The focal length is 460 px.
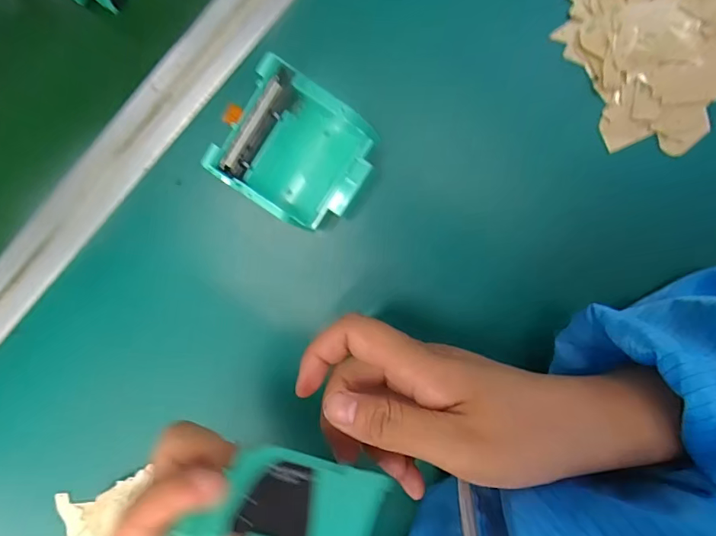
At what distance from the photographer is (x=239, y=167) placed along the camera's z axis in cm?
26.4

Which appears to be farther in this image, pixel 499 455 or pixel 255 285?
pixel 255 285

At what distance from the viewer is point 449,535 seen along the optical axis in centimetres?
21.8

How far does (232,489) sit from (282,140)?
7.42 inches

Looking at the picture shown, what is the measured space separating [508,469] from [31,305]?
1.042 feet

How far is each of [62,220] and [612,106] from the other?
359mm

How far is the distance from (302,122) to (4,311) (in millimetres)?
246

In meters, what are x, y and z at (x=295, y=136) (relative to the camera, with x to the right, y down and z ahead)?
(-0.037, -0.079, 0.275)

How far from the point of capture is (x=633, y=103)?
0.883 feet

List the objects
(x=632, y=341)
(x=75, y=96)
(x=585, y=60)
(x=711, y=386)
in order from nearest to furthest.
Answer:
(x=711, y=386) → (x=632, y=341) → (x=585, y=60) → (x=75, y=96)

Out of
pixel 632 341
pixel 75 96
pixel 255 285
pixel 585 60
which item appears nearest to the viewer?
pixel 632 341

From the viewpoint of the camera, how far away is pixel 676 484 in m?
0.19

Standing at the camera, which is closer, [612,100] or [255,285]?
[612,100]

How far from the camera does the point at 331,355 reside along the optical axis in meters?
0.22

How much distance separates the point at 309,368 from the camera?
225 mm

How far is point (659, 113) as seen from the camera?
267mm

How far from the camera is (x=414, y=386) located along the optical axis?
20.2cm

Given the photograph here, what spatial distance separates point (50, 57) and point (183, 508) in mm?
383

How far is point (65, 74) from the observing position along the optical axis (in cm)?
38.6

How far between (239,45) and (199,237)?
0.440 ft

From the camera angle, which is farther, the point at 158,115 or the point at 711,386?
the point at 158,115

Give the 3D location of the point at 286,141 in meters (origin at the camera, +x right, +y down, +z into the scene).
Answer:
(-0.043, -0.075, 0.273)

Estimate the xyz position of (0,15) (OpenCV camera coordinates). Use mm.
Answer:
(-267, -189, 341)
